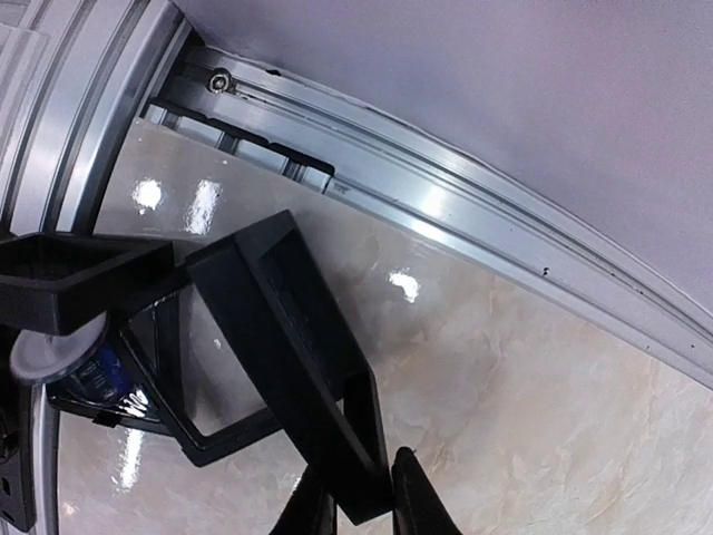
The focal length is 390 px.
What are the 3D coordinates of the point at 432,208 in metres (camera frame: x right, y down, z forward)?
(0.037, -0.029, 0.190)

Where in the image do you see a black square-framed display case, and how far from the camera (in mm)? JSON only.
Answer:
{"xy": [290, 346], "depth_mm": 69}

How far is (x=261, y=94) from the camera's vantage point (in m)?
0.178

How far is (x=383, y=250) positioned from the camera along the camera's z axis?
0.143 meters

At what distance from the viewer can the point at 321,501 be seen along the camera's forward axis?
6.9cm

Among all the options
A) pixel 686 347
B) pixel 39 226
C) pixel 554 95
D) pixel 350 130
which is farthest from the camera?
pixel 686 347

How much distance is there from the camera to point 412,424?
15.4 cm

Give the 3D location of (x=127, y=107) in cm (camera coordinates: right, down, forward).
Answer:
(-9.5, -6.7, 13.5)

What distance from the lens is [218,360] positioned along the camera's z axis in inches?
5.75

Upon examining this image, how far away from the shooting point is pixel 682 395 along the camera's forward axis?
0.539ft

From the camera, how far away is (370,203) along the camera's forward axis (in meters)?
0.186

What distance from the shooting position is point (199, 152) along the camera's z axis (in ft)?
0.439

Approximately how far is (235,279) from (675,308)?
279 mm

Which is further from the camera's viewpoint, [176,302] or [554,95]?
[176,302]

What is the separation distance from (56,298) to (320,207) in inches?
3.62

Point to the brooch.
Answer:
(67, 359)

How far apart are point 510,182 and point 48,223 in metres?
0.223

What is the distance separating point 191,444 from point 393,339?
0.088m

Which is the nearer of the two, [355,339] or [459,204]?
[355,339]
